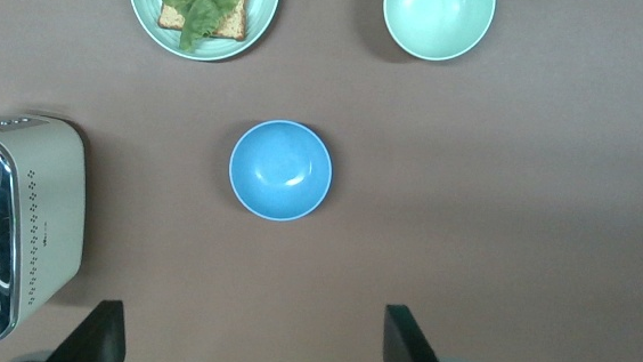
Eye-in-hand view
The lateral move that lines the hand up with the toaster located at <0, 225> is 301 mm left.
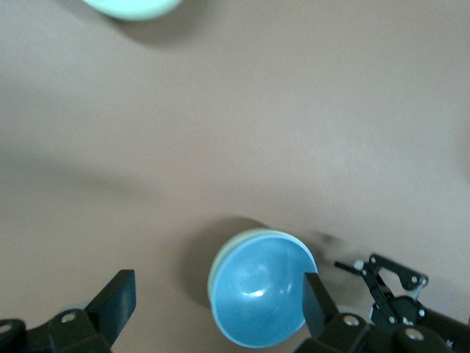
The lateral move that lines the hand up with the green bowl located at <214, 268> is 17 mm left.
